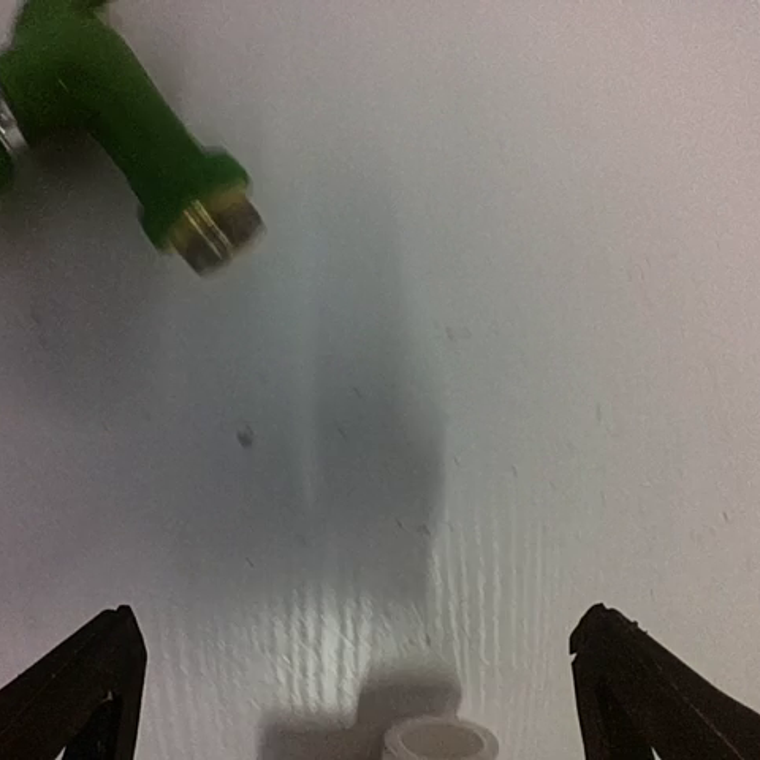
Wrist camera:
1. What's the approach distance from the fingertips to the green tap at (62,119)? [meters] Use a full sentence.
The forward distance from the fingertips along the gripper's axis to the green tap at (62,119) is 0.061 m.
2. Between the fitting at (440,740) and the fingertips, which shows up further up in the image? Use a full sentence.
The fingertips are further up in the image.
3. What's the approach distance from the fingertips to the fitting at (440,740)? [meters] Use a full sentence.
The forward distance from the fingertips along the gripper's axis to the fitting at (440,740) is 0.013 m.
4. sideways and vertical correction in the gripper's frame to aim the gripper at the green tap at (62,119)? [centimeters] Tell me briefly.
Move 7.5 cm to the left and 9.6 cm up.
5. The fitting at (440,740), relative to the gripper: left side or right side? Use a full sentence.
From the hand's current position, the fitting at (440,740) is to the right.
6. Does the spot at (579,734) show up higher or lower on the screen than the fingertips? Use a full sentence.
The spot at (579,734) is lower in the frame.
